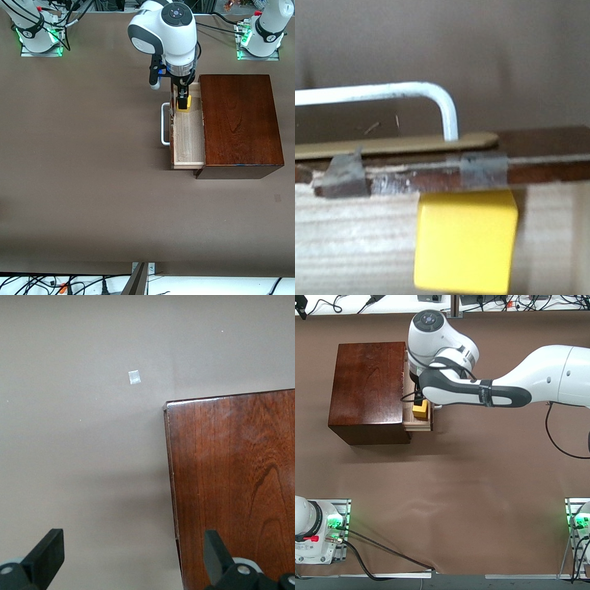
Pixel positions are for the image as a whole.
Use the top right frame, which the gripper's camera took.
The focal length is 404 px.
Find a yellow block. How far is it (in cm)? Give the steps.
Position in the image: (464, 243)
Endpoints: (417, 236), (514, 244)
Span in pixels = sqrt((514 - 417)^2 + (244 - 236)^2) = 97 px
True span ≈ 4.8 cm
Distance from the camera = focal length * true span / span in pixels = 404 * 4.8 / 97 = 20.0 cm
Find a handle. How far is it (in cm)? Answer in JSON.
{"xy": [302, 100], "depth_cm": 20.4}
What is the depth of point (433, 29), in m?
0.336
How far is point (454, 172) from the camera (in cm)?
17.2
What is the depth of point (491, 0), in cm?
32.8
